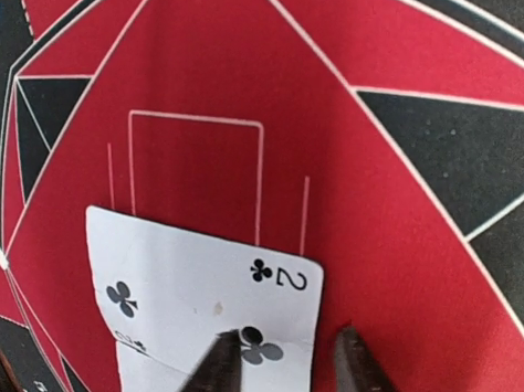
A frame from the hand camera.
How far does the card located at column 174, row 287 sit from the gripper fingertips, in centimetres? ~4.3 cm
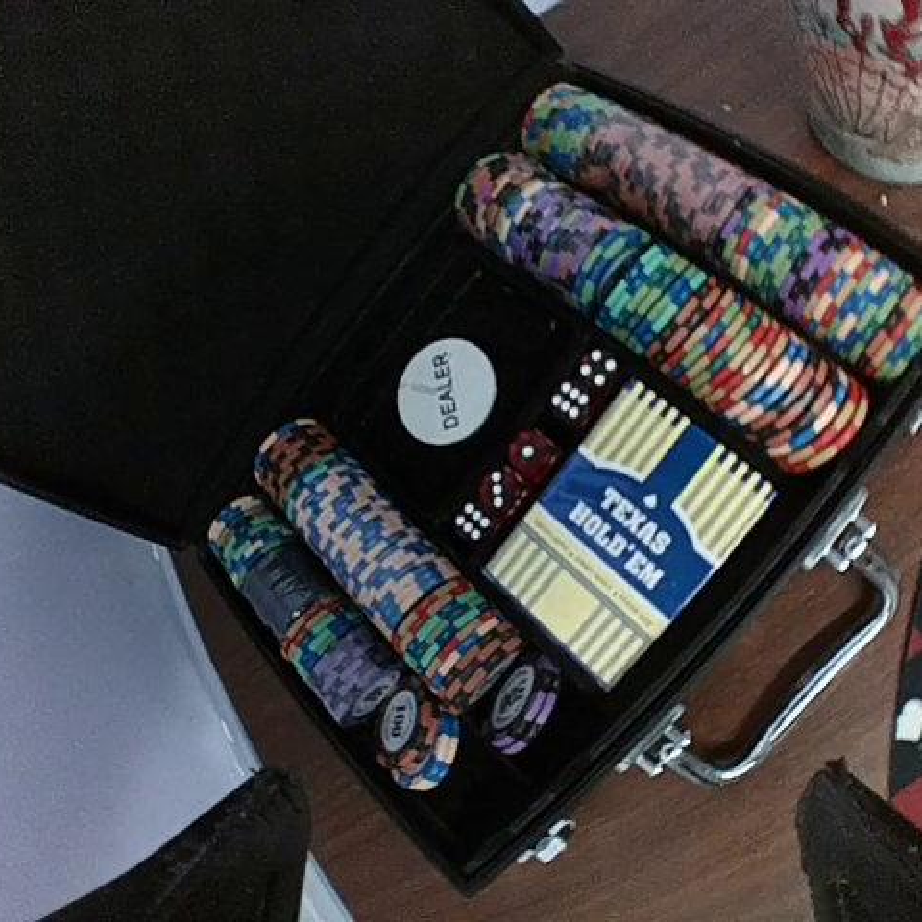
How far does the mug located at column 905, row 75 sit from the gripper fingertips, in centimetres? ~22.5 cm
